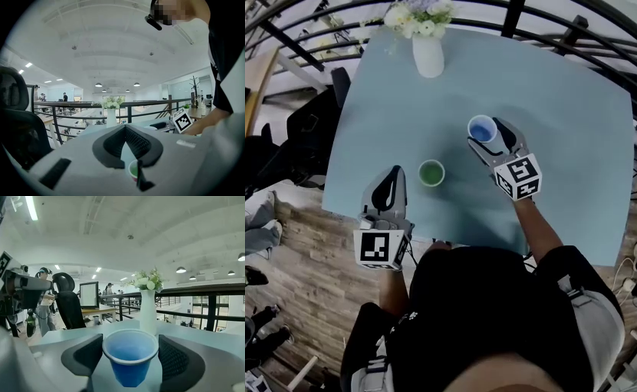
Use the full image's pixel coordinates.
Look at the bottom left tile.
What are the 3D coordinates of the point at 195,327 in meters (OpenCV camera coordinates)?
(6.190, 2.775, 4.544)

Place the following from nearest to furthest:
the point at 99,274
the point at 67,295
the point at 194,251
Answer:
the point at 67,295 < the point at 194,251 < the point at 99,274

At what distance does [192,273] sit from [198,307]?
3.139m

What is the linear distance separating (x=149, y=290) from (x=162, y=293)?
0.435 m

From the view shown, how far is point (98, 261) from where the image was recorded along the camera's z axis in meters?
2.926

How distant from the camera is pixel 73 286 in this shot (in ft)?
1.747

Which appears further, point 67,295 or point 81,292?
point 81,292

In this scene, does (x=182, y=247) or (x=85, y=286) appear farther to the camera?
(x=182, y=247)

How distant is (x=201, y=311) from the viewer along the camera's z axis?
4639mm

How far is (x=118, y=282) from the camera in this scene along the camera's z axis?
21.469 ft

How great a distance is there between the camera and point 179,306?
226.21 inches

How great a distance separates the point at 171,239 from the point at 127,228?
2.136 m

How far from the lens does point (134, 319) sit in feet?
2.209

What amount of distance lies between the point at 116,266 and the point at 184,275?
5.735 meters

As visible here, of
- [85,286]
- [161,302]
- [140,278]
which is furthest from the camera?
[161,302]

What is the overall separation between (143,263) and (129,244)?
4.166 ft

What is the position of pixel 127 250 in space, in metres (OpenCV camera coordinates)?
(0.215, -2.104, 3.490)

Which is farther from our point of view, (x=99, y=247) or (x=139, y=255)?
(x=139, y=255)

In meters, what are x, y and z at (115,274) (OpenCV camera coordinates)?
(-0.553, -1.571, 6.314)

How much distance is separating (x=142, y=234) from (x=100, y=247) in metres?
1.915

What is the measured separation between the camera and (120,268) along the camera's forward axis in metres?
3.436

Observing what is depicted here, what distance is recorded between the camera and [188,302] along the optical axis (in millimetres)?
5668

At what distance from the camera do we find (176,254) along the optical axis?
3751 millimetres
